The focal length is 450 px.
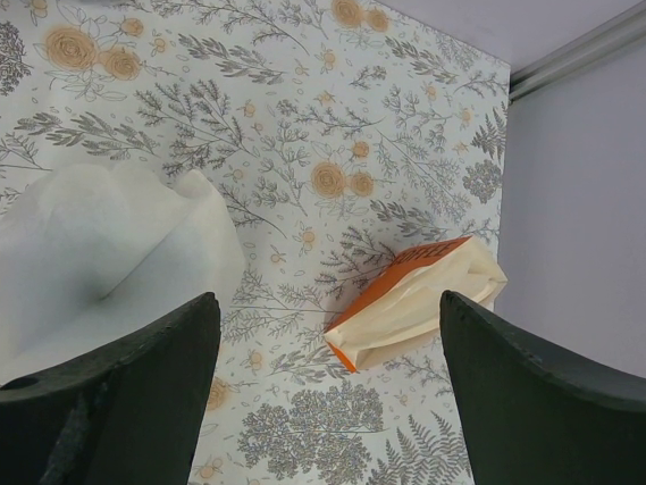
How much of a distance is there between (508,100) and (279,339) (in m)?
0.443

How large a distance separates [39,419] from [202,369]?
0.070 m

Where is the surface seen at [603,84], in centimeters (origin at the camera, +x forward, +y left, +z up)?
(51.5, -33.2, 18.7)

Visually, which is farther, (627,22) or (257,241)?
(627,22)

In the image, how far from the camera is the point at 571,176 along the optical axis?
1.744 ft

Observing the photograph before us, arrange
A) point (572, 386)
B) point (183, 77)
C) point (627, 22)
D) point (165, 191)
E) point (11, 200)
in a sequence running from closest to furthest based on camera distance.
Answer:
point (572, 386)
point (165, 191)
point (11, 200)
point (183, 77)
point (627, 22)

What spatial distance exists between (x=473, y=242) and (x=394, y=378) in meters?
0.183

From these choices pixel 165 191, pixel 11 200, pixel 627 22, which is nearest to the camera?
pixel 165 191

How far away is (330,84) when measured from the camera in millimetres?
490

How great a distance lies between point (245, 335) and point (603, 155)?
1.457 feet

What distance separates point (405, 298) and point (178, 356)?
11.96 inches

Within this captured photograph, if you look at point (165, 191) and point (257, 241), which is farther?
point (257, 241)

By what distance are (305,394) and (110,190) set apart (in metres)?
0.310

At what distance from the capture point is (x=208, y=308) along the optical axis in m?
0.135

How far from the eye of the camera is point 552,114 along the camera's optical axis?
1.891 ft

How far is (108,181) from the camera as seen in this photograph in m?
0.190

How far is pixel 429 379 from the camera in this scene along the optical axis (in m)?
0.500

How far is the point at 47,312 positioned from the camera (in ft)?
0.662

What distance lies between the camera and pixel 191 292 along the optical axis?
215 millimetres

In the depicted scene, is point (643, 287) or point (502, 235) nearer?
point (643, 287)

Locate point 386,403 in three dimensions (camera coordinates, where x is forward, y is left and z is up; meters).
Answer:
(0.474, -0.068, -0.173)

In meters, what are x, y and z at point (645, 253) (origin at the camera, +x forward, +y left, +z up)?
(0.436, -0.325, -0.011)

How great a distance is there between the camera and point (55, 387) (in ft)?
0.236
